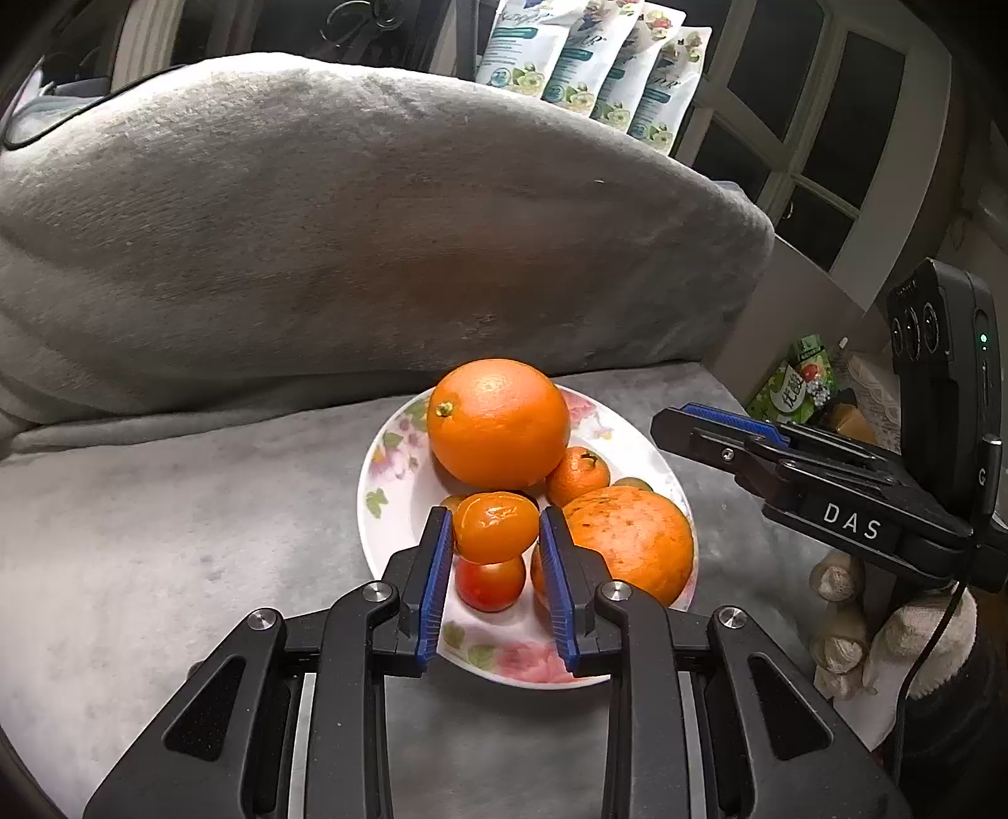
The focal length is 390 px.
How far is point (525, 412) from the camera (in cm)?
16.7
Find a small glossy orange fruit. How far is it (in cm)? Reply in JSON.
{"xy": [495, 526], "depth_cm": 11.2}
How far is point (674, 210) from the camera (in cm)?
23.5
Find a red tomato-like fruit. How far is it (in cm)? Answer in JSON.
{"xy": [490, 583], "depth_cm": 15.0}
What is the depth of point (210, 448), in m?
0.179
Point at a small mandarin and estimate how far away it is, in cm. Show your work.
Location: (578, 476)
Endpoints: (545, 487), (603, 459)
Size in the image = √((603 - 545)² + (487 - 459)²) = 64 px
Real size ≈ 3.5 cm
Depth = focal length × real size / size in the image = 390 × 3.5 / 64 = 21.3 cm
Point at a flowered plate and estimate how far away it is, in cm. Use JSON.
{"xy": [404, 470], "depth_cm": 18.5}
